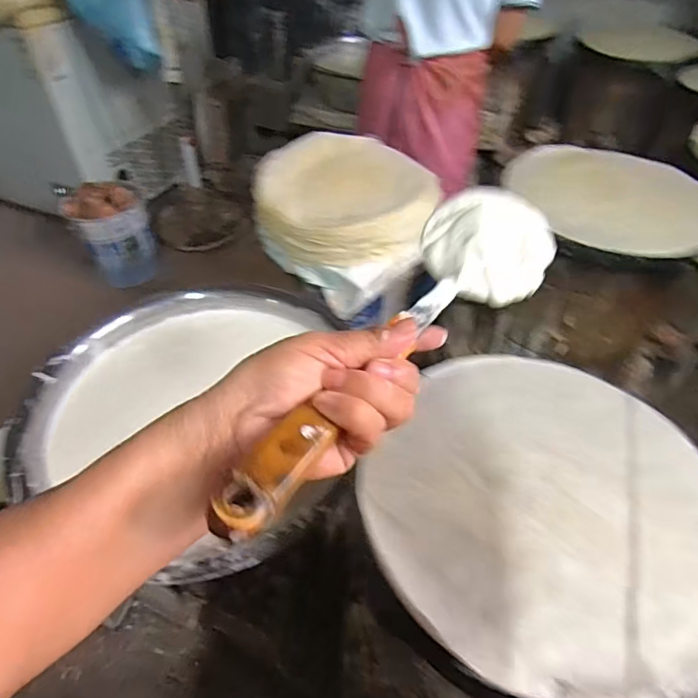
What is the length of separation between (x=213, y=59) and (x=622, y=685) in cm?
237.6

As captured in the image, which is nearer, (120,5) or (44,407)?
(44,407)

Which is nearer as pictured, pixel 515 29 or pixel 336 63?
pixel 515 29

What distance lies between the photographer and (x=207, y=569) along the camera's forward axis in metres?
0.559

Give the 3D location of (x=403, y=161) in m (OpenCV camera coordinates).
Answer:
(0.116, -0.400, 1.042)

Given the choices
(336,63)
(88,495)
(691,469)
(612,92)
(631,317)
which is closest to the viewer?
(88,495)

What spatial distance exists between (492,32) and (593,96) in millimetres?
636

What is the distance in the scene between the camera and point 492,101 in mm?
1643

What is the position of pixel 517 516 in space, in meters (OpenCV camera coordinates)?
(0.166, 0.165, 0.482)

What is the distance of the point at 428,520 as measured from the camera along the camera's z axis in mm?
481

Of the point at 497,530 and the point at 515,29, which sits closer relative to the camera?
the point at 497,530

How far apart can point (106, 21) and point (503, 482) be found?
181.9 cm

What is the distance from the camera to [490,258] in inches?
15.06

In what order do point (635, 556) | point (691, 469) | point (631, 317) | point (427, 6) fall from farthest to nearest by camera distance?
point (427, 6)
point (631, 317)
point (691, 469)
point (635, 556)

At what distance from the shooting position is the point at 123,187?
183.3 cm

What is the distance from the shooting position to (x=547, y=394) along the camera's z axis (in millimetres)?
576

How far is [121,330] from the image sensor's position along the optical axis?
0.820 m

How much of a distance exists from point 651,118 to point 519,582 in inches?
57.09

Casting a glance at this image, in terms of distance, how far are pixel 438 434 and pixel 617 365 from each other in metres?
0.759

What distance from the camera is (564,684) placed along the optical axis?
392 millimetres

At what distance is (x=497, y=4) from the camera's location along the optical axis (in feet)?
3.625

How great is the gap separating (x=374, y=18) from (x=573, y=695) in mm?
1315

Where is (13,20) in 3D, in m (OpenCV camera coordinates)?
(-1.075, -1.054, 1.568)
